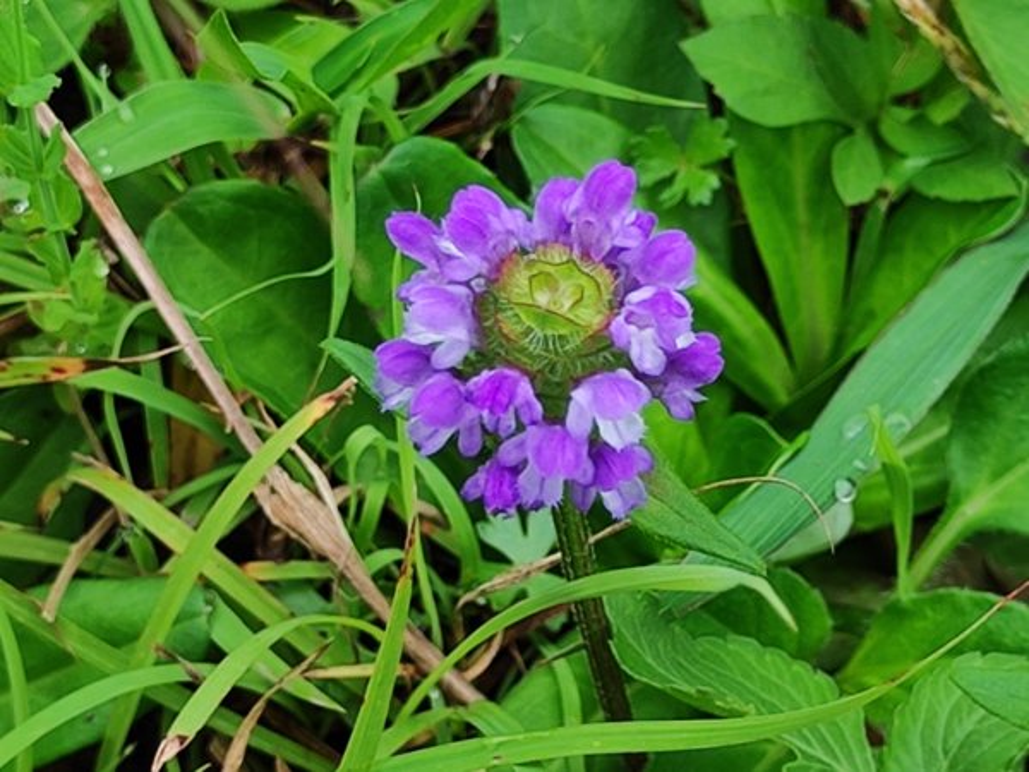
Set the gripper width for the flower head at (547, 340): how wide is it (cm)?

roughly 3.2 cm

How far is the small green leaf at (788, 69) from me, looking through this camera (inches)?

It's 12.1 in away.

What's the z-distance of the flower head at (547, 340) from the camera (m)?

Estimated at 0.228 m.

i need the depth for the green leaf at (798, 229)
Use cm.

Around 31.3 cm.

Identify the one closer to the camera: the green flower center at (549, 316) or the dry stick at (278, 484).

It's the green flower center.

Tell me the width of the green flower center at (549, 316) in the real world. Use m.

Around 0.014 m, I'd say.

